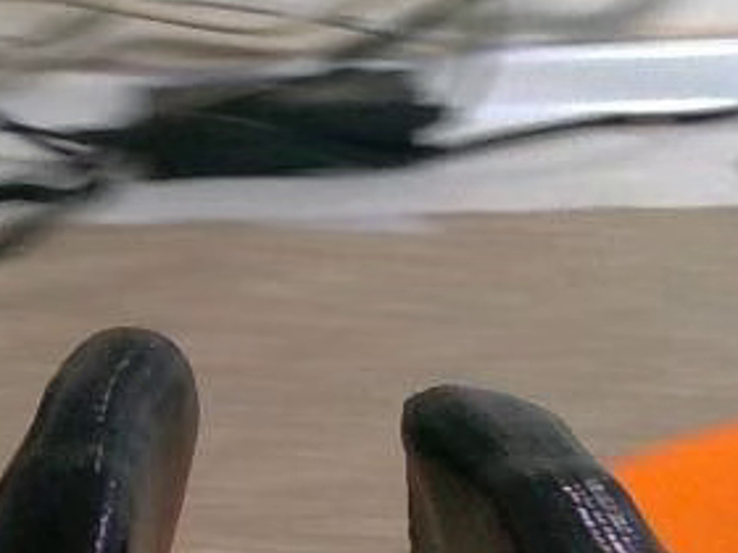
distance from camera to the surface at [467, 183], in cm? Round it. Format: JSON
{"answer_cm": 49}
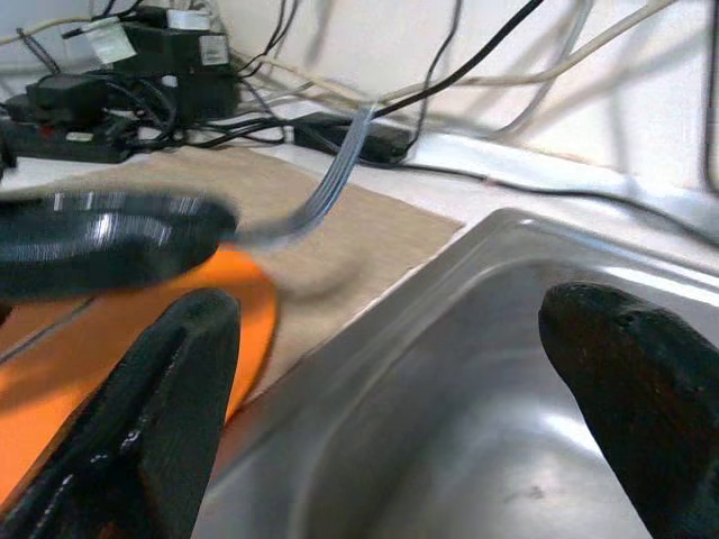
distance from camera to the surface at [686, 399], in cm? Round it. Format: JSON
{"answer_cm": 6}
